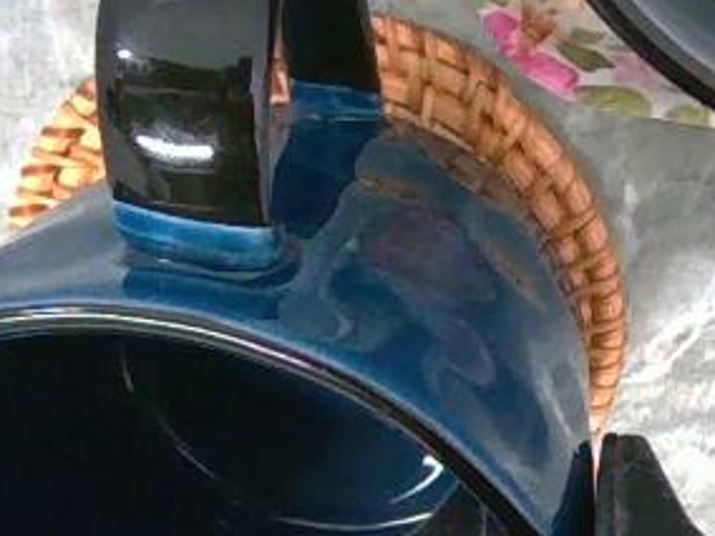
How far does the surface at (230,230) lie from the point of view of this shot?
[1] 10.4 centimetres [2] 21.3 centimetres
[1] 10.4 centimetres
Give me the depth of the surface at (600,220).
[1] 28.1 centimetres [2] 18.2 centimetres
[2] 18.2 centimetres
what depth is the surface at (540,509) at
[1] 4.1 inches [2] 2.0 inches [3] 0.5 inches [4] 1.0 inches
[1] 4.1 inches
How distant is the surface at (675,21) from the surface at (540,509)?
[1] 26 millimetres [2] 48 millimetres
[2] 48 millimetres
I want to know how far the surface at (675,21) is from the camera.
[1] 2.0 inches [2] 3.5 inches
[2] 3.5 inches
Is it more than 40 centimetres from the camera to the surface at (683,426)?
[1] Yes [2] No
[2] No
